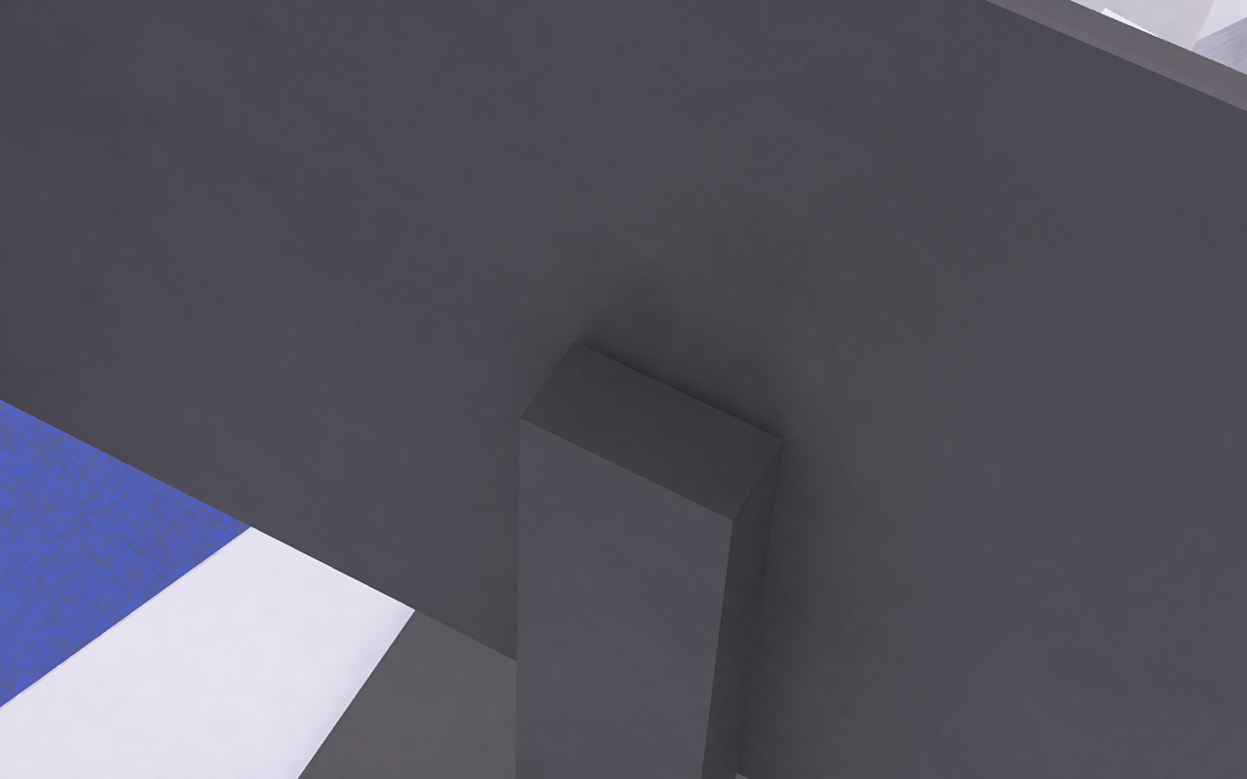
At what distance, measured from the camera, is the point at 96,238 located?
785 mm

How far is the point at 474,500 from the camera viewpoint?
2.582 feet

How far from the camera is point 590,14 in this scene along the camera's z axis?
24.09 inches

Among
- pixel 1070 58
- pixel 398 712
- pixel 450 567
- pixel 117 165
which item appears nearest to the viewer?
pixel 1070 58

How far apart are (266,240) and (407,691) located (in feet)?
0.824

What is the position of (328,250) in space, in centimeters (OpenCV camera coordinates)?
(-7.1, -3.4, 73.2)

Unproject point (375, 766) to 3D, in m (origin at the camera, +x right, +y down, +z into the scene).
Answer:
(-0.077, 0.117, 0.940)

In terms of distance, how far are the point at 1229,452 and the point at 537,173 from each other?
0.532 ft

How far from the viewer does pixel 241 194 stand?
2.404 feet

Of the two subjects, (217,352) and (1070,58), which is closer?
(1070,58)

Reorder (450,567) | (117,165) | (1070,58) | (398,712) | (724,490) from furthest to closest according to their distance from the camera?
(398,712) → (450,567) → (117,165) → (724,490) → (1070,58)

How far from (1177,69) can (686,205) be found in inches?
5.32

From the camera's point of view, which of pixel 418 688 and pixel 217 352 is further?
pixel 418 688

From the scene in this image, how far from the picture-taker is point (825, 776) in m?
0.802

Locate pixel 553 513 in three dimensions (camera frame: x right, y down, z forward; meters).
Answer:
(-0.016, 0.029, 0.715)

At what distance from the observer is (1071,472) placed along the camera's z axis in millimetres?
645

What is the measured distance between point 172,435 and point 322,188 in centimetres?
15.9

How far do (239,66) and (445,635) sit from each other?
31.7 centimetres

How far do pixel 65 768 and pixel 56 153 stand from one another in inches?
10.15

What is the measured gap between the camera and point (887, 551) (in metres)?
0.705

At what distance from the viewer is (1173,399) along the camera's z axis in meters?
0.609

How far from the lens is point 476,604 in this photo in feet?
2.724

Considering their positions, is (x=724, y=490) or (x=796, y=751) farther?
(x=796, y=751)
